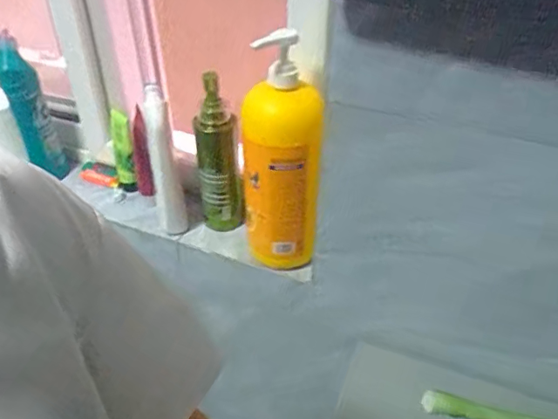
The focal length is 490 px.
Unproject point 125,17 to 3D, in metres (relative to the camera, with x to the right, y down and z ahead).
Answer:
(-0.224, -0.280, 0.717)

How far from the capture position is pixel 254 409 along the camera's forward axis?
0.878 metres

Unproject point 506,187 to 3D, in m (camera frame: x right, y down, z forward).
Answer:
(0.214, -0.021, 0.464)

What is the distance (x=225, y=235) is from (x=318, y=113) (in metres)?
0.287

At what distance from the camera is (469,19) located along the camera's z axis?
0.988 ft

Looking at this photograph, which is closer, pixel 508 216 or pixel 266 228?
pixel 508 216

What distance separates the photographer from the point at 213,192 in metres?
0.697

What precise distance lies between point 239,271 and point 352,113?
32.3 centimetres

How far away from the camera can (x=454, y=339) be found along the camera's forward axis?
2.043 ft

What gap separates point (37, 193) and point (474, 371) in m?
0.593

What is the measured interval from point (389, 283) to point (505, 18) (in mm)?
378

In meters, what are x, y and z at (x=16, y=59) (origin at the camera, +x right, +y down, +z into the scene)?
(-0.379, -0.216, 0.711)

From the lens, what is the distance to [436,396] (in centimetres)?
61.8

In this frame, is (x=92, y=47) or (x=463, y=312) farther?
(x=92, y=47)

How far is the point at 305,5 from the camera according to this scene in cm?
52.3

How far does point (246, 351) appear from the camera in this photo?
821mm

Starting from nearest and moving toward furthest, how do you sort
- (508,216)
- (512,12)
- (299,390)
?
(512,12) < (508,216) < (299,390)

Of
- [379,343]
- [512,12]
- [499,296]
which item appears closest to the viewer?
[512,12]

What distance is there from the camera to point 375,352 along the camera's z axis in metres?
0.699

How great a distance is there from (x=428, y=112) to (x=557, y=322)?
28.8 centimetres

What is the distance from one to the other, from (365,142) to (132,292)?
299mm

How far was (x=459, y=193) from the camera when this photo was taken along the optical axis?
0.487m
